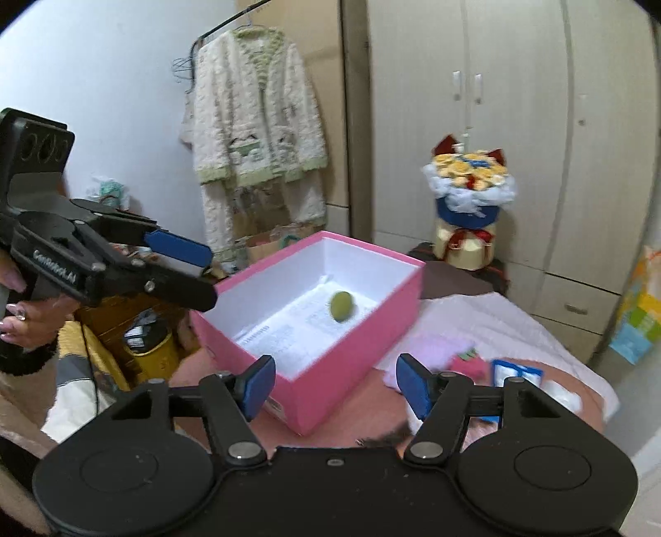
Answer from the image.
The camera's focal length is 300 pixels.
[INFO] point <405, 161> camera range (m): 1.04
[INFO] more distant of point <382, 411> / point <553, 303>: point <553, 303>
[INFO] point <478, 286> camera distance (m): 0.63
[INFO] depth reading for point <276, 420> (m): 0.36
